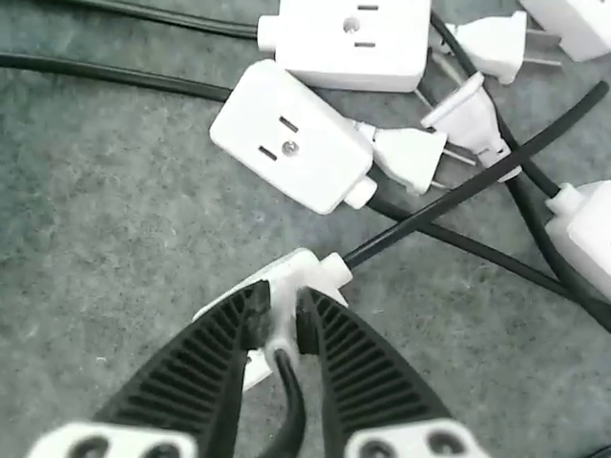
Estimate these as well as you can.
Q: Check: point (228, 433) nearer than 20cm to camera? Write 1 for yes and 0 for no.
A: 1
Q: Is point (149, 161) nearer the camera than point (356, 32) is? Write 1 for yes and 0 for no.
A: 0
Q: What's the z-distance of the grey carpet at (115, 211) from the camera?
A: The distance from the camera to the grey carpet at (115, 211) is 15.2cm.
Q: Is point (221, 396) more remote from the camera than the white connector block at (304, 270)? Write 1 for yes and 0 for no.
A: 0
Q: Need depth of point (536, 267) from the camera.
A: Judging by eye, point (536, 267) is 16.5cm from the camera.
Q: What depth would a depth sensor at the camera report for point (451, 298)?
A: From the viewpoint of this photo, point (451, 298) is 16.4cm away.
Q: Estimate the distance that separates the white connector block at (304, 270) and the grey carpet at (115, 211).
A: As the crow flies, the white connector block at (304, 270) to the grey carpet at (115, 211) is 6.9cm.
Q: the depth at point (218, 285)?
A: The camera depth at point (218, 285) is 15.7cm.
